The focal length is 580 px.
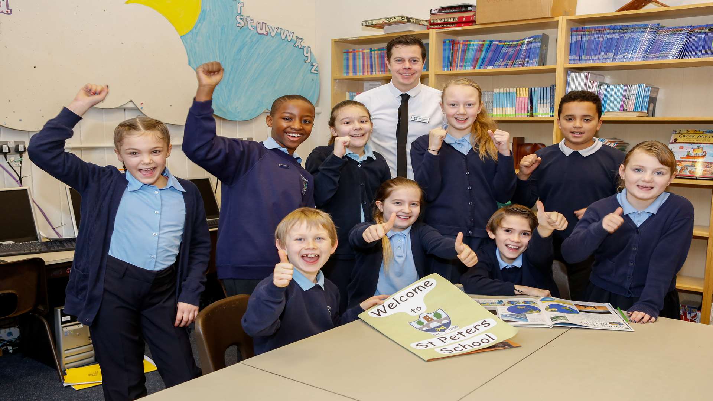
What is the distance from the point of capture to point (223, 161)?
2148 millimetres

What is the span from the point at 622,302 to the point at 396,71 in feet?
5.04

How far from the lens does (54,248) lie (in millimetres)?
3189

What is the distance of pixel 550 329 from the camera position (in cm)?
172

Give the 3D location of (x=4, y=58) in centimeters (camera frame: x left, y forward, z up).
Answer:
(195, 319, 79)

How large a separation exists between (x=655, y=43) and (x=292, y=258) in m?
3.10

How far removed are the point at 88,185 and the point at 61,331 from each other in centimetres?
162

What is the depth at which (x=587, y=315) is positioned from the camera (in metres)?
1.81

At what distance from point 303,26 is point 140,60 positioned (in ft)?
5.67

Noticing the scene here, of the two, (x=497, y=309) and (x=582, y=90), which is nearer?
(x=497, y=309)

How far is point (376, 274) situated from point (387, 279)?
0.05 meters

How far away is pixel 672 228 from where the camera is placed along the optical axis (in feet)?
6.60

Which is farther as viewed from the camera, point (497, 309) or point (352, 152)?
point (352, 152)

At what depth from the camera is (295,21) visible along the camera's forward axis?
16.5 feet

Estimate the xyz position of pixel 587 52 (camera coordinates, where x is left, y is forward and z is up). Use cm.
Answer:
(-158, 394, 101)

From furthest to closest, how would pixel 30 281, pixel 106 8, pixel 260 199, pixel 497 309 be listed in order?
pixel 106 8
pixel 30 281
pixel 260 199
pixel 497 309

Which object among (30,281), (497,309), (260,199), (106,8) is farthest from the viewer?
(106,8)

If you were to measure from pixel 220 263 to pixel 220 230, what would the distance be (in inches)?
5.3

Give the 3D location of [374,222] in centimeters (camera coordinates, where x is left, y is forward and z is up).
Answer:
(-8, 246, -9)

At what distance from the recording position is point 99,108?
3.67m

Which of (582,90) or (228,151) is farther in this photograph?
(582,90)

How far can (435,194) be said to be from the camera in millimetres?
2488

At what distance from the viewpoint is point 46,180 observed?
11.4ft
